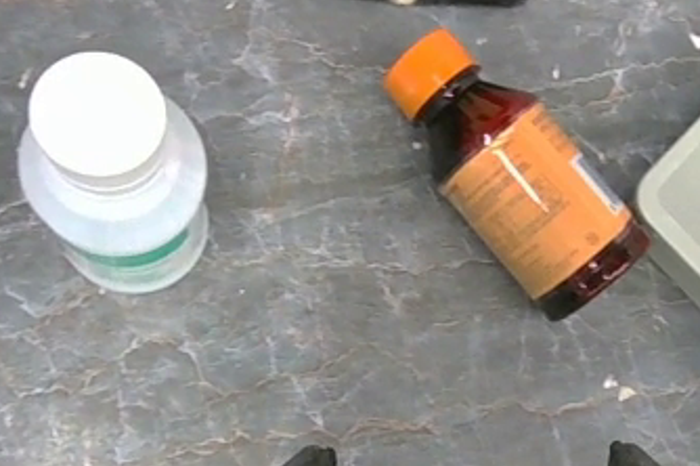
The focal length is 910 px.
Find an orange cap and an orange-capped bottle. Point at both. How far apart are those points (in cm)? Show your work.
Orange cap: at (439, 57), depth ≈ 28.8 cm
Orange-capped bottle: at (556, 225), depth ≈ 28.6 cm
Difference in the image plane ≈ 6.5 cm
Depth difference = 28.8 − 28.6 = 0.2 cm
Total distance = √(difference in the image plane² + depth difference²) = √(6.5² + 0.2²) = 6.5 cm
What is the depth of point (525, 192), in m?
0.284
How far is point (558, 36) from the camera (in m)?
0.339
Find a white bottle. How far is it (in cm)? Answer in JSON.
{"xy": [112, 162], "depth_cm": 19.9}
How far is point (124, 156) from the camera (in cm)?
20.0
